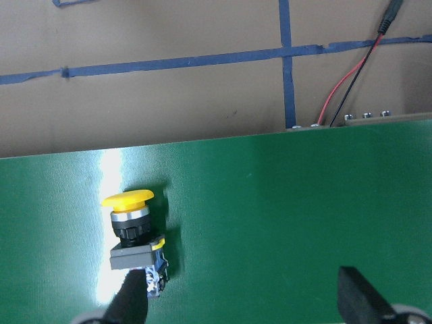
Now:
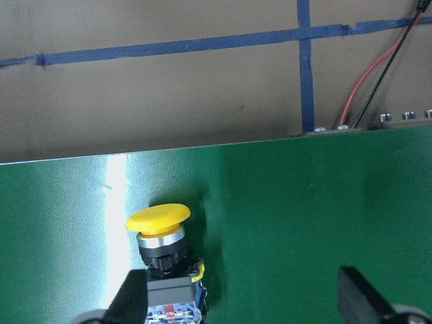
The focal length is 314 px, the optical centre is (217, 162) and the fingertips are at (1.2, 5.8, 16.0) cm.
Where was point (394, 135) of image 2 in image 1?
[357, 131]
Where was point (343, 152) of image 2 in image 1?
[315, 145]
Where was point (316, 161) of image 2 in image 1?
[293, 152]
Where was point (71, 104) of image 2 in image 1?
[89, 109]
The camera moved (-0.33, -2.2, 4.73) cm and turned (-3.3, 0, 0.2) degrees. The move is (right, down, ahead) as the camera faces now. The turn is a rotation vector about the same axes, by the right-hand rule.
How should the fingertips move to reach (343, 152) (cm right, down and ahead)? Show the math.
In image 1: (315, 145)
Lens distortion: small
Corrected for the turn = (315, 145) rotated by (3.3, 0, -0.2) degrees = (315, 126)
Parallax in x = 315 - 343 = -28 px
Pixels from centre = 315 - 217 = 98 px
Depth = (focal length · move right - pixels from centre · move ahead) / parallax = (314 · (-0.33) - 98 · 4.73) / (-28) = (-103.62 - 463.54) / (-28) = -567.16 / (-28) = 20.3 cm
Right of the camera = (x - centre x) · depth / focal length = (343 - 217) · 20.3 / 314 = 8.1 cm
Down from the camera = (y - centre y) · depth / focal length = (152 - 162) · 20.3 / 314 = -0.6 cm
Offset = (right, down, depth) - fingertips = (8.1, -0.6, 20.3) - (1.2, 5.8, 16.0) = (6.9, -6.4, 4.3) cm
Would closing now pinch that exact spot? no
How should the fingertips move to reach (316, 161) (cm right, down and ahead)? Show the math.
In image 1: (293, 152)
Lens distortion: small
Corrected for the turn = (293, 152) rotated by (3.3, 0, -0.2) degrees = (293, 134)
Parallax in y = 134 - 161 = -27 px
Pixels from centre = 134 - 162 = -28 px
Depth = (focal length · move down - pixels from centre · move ahead) / parallax = (314 · (-2.2) - (-28) · 4.73) / (-27) = (-690.8 - (-132.44)) / (-27) = -558.36 / (-27) = 20.7 cm
Right of the camera = (x - centre x) · depth / focal length = (316 - 217) · 20.7 / 314 = 6.5 cm
Down from the camera = (y - centre y) · depth / focal length = (161 - 162) · 20.7 / 314 = -0.1 cm
Offset = (right, down, depth) - fingertips = (6.5, -0.1, 20.7) - (1.2, 5.8, 16.0) = (5.3, -5.9, 4.7) cm
Would closing now pinch that exact spot? no
